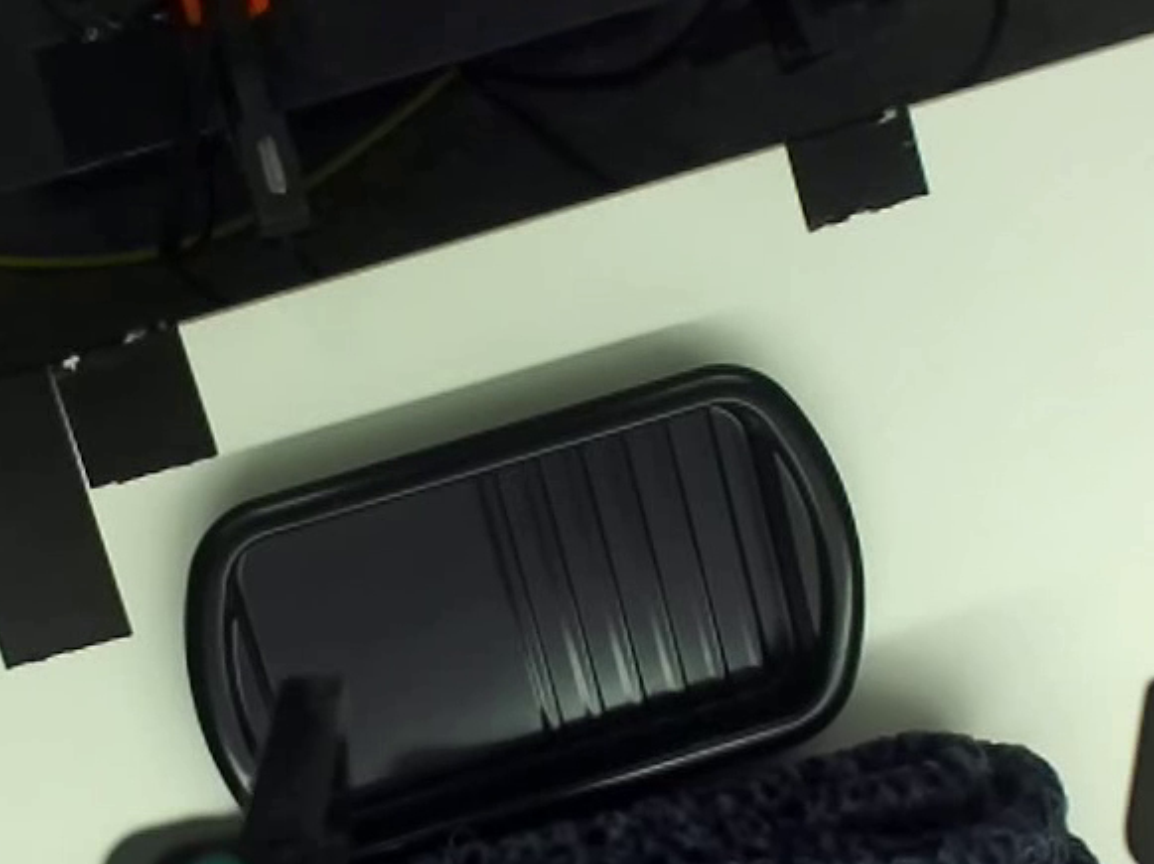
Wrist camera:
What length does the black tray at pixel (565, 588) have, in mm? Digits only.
263
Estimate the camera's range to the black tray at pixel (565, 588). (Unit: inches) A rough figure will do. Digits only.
23
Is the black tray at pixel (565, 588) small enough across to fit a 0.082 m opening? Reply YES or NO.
NO.
